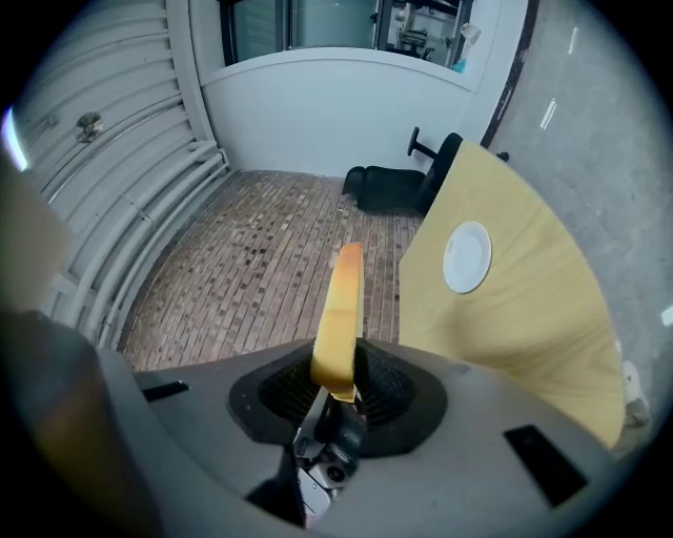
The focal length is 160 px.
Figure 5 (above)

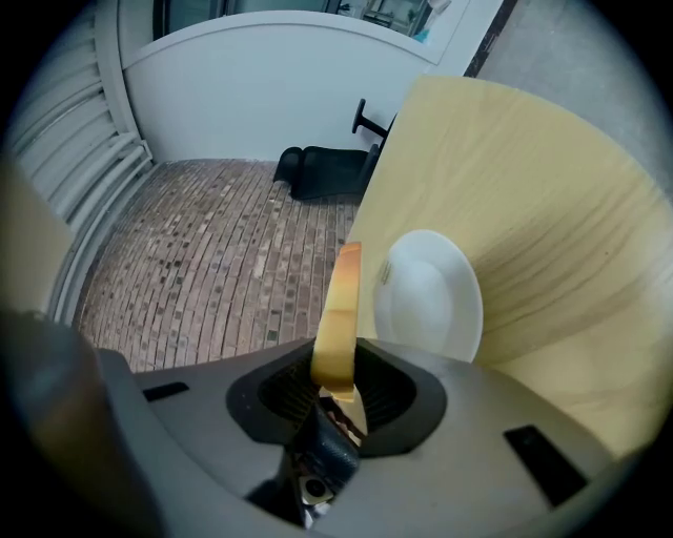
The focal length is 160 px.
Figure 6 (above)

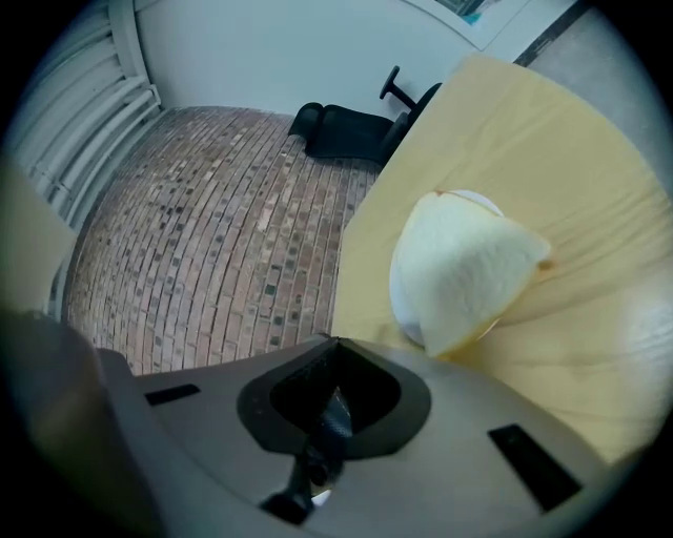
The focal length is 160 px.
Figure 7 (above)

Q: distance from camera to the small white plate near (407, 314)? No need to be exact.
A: 0.17 metres.
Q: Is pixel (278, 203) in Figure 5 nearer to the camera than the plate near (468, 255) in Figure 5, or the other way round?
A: The plate near (468, 255) in Figure 5.
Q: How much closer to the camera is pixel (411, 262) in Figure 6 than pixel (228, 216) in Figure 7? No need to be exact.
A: 0.50 metres.
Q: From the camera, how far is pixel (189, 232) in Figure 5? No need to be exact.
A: 1.08 metres.
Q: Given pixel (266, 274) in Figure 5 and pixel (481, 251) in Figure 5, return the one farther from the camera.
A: Pixel (266, 274) in Figure 5.
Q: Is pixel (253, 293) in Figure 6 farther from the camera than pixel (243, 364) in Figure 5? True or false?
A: True.
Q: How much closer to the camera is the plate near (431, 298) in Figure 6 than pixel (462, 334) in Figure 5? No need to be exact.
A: 0.13 metres.
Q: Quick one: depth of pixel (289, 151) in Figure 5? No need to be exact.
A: 1.38 metres.
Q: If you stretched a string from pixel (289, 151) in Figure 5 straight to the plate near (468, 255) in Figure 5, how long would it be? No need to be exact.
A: 1.74 metres.
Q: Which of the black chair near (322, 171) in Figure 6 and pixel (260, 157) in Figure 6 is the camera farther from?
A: Pixel (260, 157) in Figure 6.
